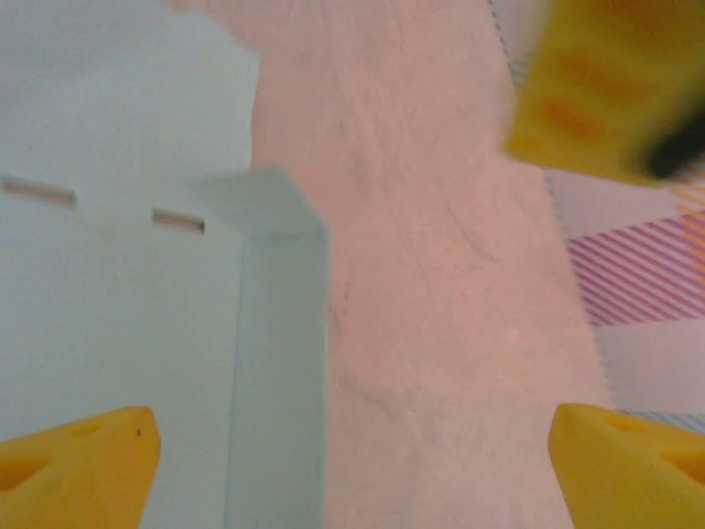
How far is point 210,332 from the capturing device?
0.166m

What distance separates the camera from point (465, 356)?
0.869ft

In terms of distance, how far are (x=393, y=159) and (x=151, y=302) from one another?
0.158 metres

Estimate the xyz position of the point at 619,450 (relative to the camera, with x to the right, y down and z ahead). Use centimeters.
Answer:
(4.5, 3.1, 7.1)

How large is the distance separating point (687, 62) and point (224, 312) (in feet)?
0.516

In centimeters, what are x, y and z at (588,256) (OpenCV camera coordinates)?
(22.5, -0.9, 40.1)

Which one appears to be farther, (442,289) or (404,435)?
(442,289)

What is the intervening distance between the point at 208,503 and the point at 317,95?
189mm

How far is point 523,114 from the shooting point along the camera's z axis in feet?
0.223

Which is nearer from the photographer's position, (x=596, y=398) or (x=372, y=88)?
(x=372, y=88)

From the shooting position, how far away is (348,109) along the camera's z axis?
9.25 inches

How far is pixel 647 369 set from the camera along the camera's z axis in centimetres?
39.2

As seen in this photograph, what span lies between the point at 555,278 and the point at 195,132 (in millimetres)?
306

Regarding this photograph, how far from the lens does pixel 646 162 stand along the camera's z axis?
5.9 cm

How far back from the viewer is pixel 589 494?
80 millimetres

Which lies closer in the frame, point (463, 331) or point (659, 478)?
point (659, 478)

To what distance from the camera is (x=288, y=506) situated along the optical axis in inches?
6.34

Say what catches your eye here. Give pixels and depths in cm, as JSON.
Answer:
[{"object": "box", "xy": [110, 309], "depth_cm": 14.6}]
